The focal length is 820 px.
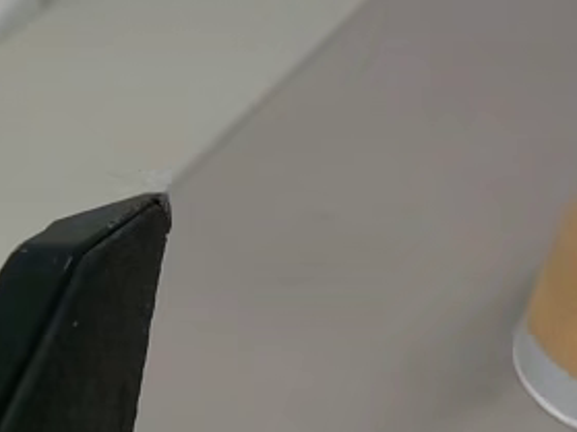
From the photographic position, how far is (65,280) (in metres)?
0.075

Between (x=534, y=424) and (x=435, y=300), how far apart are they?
0.225 feet

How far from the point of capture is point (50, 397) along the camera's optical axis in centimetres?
7.0

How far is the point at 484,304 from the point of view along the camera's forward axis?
0.333m

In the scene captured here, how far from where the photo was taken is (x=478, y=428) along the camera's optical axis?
0.928 ft

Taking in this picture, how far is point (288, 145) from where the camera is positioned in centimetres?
43.3

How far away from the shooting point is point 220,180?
404mm

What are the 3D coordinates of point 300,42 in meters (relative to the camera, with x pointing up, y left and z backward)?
(0.114, -0.009, -0.536)

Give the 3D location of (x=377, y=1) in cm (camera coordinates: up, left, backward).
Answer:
(16.1, -6.7, -60.2)

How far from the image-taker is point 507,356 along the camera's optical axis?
1.016 ft

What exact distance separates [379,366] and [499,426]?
49 millimetres

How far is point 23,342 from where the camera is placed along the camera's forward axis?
69mm

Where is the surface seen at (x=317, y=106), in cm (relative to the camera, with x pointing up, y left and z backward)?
(6.3, -1.7, -46.8)

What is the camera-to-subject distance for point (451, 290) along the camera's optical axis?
340 millimetres
